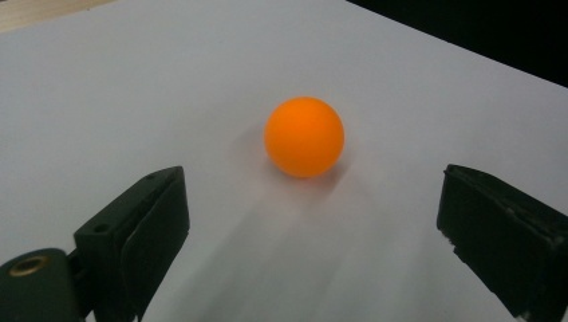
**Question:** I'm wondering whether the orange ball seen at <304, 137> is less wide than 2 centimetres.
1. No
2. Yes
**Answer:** 1

